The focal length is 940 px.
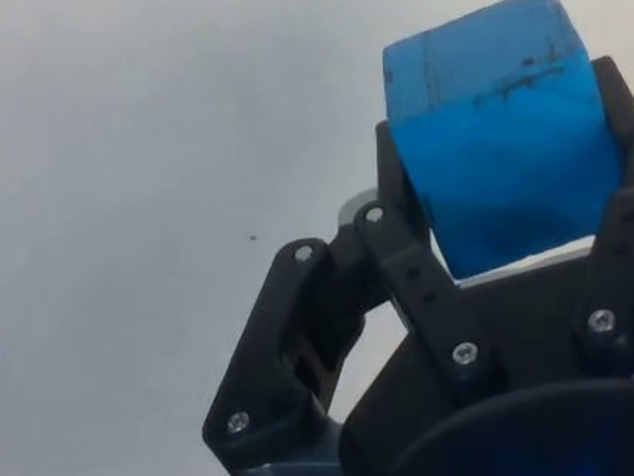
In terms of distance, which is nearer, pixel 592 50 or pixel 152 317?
pixel 592 50

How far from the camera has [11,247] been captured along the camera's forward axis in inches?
17.28

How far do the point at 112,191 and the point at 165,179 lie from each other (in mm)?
24

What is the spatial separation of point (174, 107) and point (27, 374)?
6.45 inches

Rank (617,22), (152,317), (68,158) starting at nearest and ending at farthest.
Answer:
(617,22) → (68,158) → (152,317)

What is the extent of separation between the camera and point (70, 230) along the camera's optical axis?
433 mm

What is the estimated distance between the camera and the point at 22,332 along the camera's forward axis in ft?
1.516

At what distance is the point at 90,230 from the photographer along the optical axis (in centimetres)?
43.3

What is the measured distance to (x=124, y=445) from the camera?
49.6 centimetres

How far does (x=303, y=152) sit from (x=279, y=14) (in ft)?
0.199

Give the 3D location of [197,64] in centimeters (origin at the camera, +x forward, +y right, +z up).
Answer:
(39.3, -4.9, 7.1)

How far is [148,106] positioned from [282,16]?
2.74 inches

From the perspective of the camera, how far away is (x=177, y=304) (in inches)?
17.81

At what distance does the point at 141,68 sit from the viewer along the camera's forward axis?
395mm

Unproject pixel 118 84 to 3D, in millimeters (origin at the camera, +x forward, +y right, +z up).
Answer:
(399, -82, 63)

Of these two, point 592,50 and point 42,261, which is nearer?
point 592,50

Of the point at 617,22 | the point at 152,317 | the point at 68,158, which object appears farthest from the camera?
the point at 152,317

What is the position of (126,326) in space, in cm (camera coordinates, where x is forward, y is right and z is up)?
(45.9, -9.1, -4.3)

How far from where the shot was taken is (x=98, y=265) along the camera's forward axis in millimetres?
443

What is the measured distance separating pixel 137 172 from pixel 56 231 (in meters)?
0.049

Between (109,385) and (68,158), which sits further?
(109,385)

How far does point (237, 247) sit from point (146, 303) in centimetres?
5.4

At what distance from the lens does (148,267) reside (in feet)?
1.451
